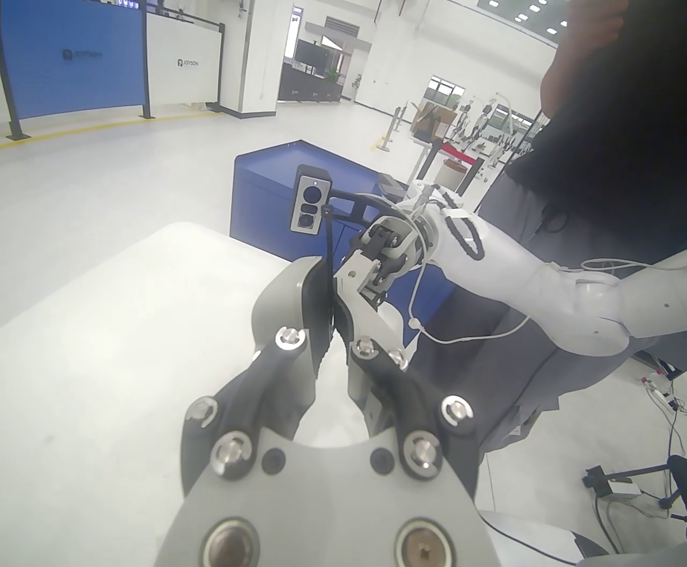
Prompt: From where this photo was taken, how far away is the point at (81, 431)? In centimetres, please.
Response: Around 27.8 centimetres.

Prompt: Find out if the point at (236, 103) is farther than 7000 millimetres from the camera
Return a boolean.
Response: false

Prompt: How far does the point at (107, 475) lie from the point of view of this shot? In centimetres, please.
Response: 25.9 centimetres or so.

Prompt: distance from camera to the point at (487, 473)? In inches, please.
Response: Approximately 41.8 inches.

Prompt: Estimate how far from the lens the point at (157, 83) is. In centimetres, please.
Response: I'd say 288.9 centimetres.

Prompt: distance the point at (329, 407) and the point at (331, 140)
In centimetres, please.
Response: They're about 463.3 centimetres apart.

